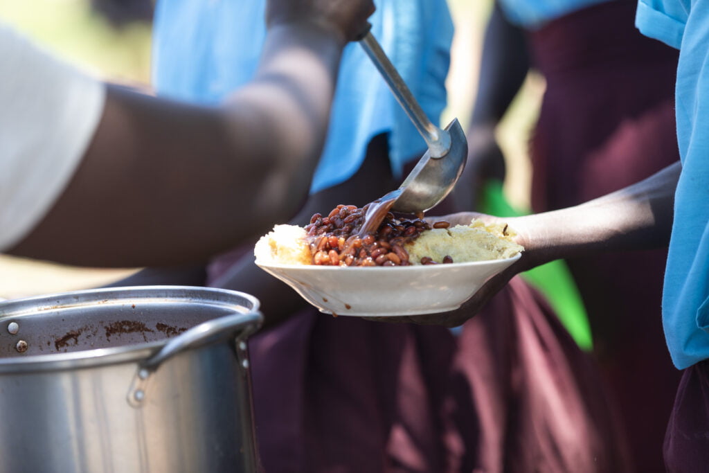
the plate of food distance to camera: 35.3 inches
the metal serving spoon depth: 39.0 inches
the white bowl depth value: 34.8 inches
pixel (702, 260) camera depth: 33.4 inches
pixel (474, 239) z-depth: 38.0 inches
sensor-to-pixel (150, 136) distance: 31.3 inches
camera-to-pixel (664, 197) distance: 37.5 inches
